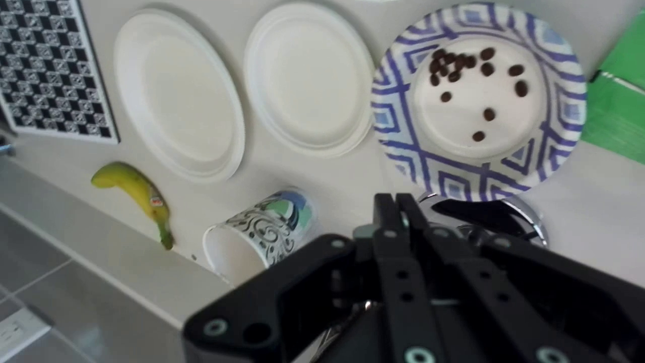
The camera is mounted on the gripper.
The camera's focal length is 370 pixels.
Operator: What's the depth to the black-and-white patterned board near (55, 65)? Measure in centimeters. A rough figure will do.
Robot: Roughly 55 centimeters.
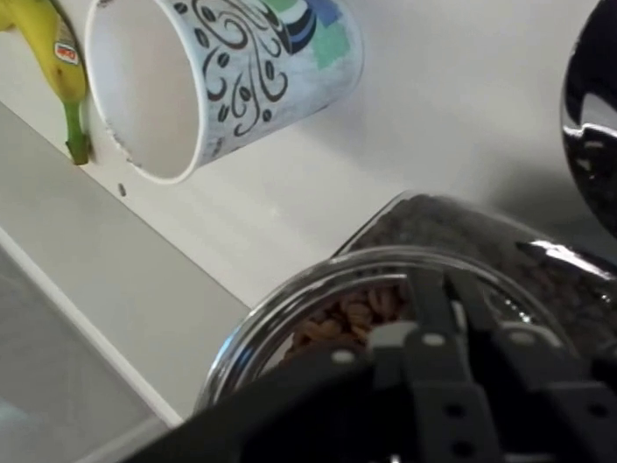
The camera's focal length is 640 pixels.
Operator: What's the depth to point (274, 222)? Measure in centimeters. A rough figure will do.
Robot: Roughly 43 centimeters.
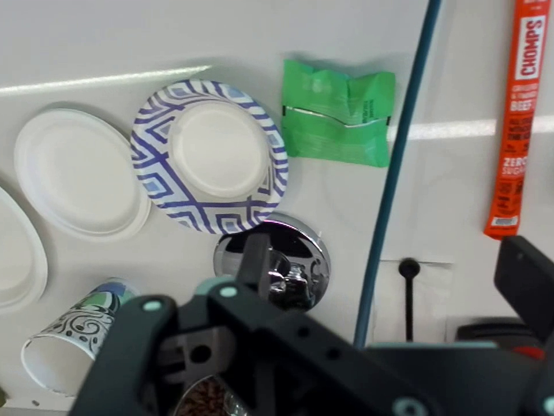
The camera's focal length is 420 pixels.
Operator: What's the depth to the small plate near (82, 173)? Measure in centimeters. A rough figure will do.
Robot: Roughly 47 centimeters.
